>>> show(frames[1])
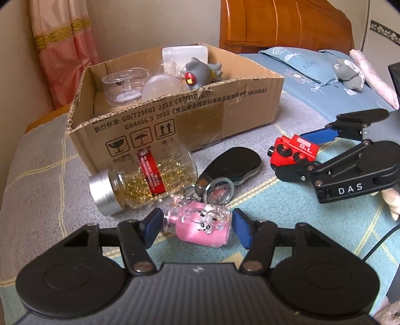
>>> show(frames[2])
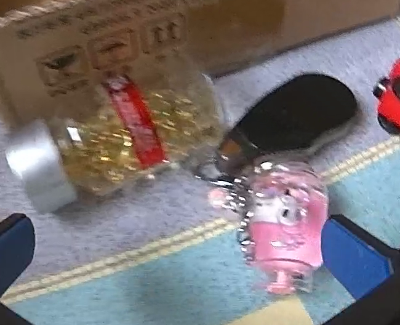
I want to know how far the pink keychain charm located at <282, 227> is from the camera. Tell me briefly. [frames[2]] Approximately 18 cm.
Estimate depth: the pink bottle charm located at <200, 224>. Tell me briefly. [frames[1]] About 13 cm.
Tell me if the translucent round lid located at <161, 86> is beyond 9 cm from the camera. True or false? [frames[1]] true
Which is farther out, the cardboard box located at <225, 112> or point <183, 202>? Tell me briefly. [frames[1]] My answer is the cardboard box located at <225, 112>.
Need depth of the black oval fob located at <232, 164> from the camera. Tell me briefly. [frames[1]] It's about 18 cm away.
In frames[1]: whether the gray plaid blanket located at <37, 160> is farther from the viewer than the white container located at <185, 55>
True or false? false
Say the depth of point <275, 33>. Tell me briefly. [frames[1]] Close to 87 cm.
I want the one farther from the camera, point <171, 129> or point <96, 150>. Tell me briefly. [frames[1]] That would be point <171, 129>.
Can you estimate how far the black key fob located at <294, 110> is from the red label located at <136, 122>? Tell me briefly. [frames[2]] approx 8 cm
